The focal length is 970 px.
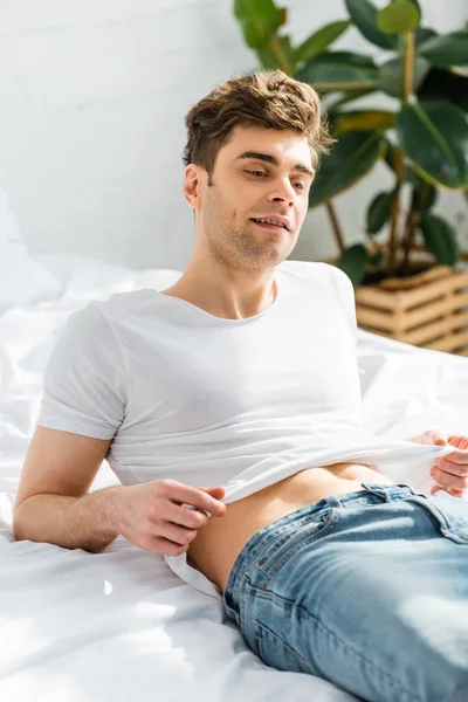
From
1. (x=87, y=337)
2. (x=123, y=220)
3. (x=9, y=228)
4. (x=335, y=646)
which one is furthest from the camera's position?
(x=123, y=220)

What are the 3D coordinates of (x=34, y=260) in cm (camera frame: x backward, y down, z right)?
(-224, -21, -46)

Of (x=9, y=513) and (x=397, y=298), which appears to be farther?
(x=397, y=298)

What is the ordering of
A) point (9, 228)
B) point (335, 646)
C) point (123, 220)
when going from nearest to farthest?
point (335, 646) < point (9, 228) < point (123, 220)

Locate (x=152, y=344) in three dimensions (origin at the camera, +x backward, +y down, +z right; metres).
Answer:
(-1.23, -0.01, -0.10)

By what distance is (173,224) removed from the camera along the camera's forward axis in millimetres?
2766

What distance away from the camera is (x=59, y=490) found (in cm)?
119

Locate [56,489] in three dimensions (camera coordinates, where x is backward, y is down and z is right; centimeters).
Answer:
(-119, 17, -22)

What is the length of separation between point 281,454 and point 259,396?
3.7 inches

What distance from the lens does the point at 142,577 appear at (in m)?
1.18

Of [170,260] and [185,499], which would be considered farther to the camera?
[170,260]

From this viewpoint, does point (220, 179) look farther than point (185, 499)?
Yes

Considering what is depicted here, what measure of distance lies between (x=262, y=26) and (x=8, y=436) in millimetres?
1531

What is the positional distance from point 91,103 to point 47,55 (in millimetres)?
170

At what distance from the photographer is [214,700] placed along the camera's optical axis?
3.09 feet

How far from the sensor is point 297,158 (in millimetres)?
1341

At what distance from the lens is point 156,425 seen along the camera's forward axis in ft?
4.01

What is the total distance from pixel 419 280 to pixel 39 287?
1.23m

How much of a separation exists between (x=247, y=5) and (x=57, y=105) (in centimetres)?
59

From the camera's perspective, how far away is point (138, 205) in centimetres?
268

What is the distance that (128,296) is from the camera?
4.21 feet

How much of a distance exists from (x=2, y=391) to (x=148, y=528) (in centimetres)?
73

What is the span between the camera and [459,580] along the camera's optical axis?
984 mm
